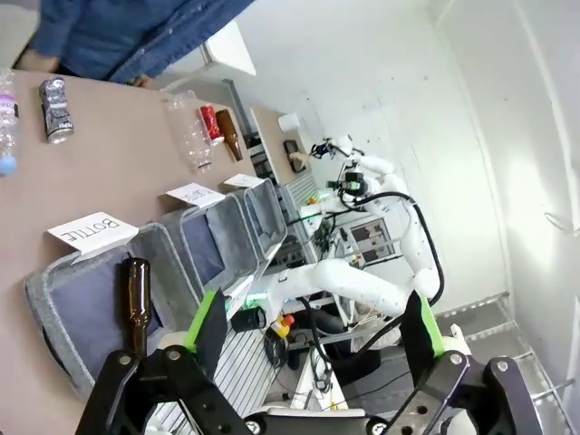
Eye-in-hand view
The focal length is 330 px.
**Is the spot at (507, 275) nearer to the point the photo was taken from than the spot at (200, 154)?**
no

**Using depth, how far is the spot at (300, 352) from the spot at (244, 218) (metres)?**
0.82 m

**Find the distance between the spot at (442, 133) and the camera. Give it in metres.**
3.38 m

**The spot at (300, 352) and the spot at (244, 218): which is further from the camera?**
the spot at (300, 352)

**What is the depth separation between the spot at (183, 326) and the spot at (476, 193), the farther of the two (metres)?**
2.84 m

